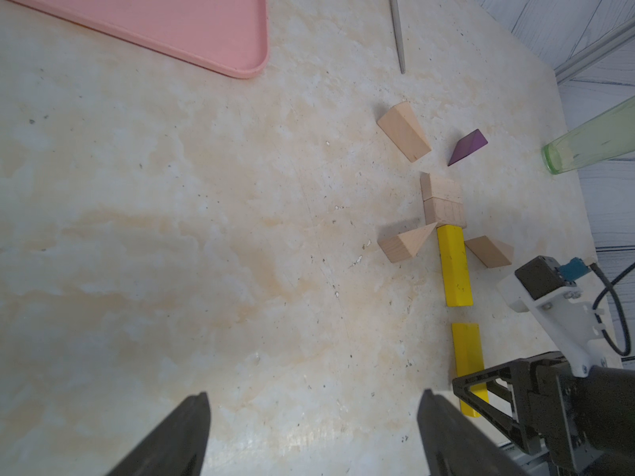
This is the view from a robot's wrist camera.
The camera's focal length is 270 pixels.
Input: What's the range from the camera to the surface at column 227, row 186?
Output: 208 millimeters
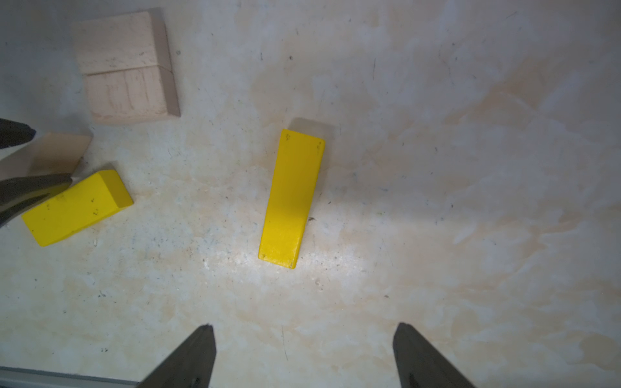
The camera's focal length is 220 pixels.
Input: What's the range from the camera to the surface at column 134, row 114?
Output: 151 millimeters
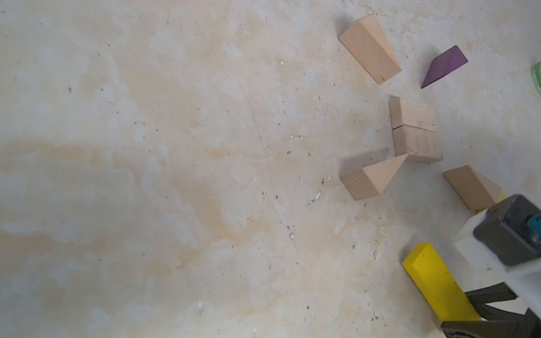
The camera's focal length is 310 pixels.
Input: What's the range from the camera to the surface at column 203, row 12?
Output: 245 millimeters
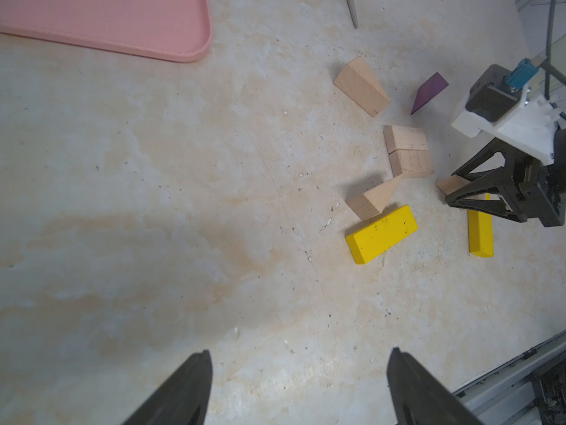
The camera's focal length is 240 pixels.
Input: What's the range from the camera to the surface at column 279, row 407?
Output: 183 millimeters
